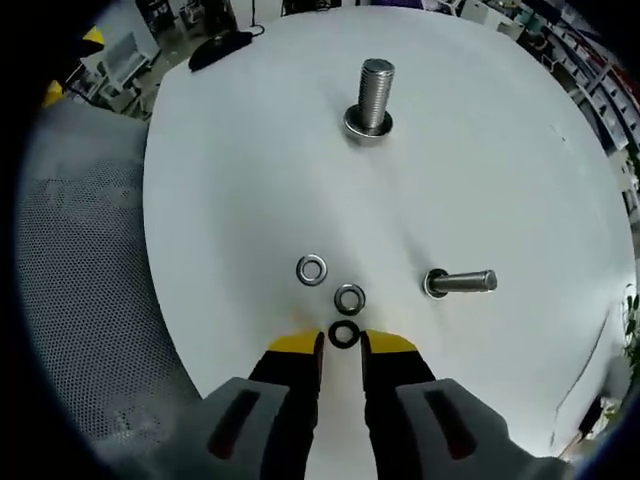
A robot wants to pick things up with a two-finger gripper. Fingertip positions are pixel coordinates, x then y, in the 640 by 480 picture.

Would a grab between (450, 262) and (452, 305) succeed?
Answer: Yes

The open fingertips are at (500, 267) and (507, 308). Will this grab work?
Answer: No

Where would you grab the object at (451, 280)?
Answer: [[444, 243], [467, 320]]

